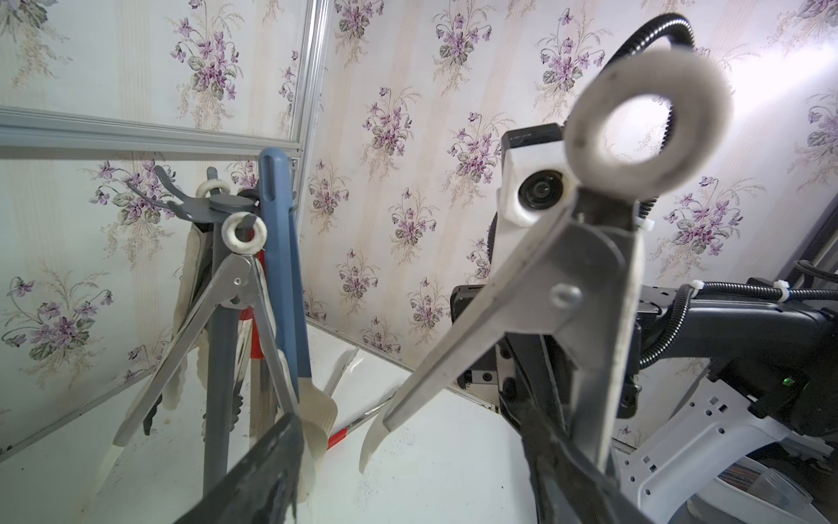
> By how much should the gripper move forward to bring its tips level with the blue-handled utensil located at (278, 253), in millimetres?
Around 112 millimetres forward.
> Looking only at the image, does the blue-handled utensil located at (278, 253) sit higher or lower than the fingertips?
The blue-handled utensil located at (278, 253) is higher in the image.
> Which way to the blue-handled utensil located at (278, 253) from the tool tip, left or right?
Should be left.
